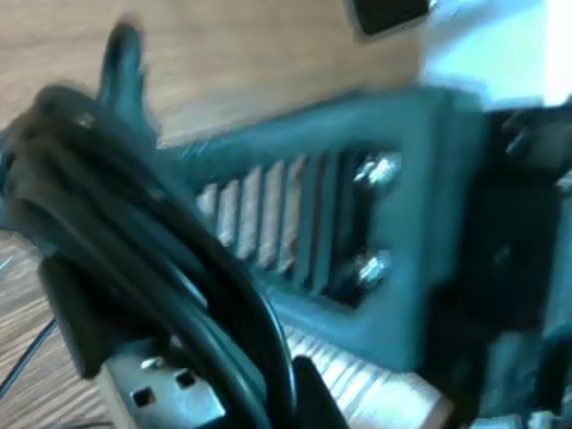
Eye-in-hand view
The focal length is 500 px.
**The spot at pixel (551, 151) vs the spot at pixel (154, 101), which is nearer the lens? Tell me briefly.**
The spot at pixel (551, 151) is closer.

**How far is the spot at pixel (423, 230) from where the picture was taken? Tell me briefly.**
4.1 inches from the camera.

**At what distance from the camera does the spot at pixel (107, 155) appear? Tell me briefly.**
Maybe 3.4 inches.

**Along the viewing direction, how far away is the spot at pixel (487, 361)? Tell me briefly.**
Its depth is about 3.8 inches.

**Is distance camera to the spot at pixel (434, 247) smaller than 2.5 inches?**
No

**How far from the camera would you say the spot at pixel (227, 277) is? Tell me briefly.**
3.3 inches or so.

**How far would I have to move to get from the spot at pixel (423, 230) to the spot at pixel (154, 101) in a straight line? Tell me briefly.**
It's about 10.5 inches.

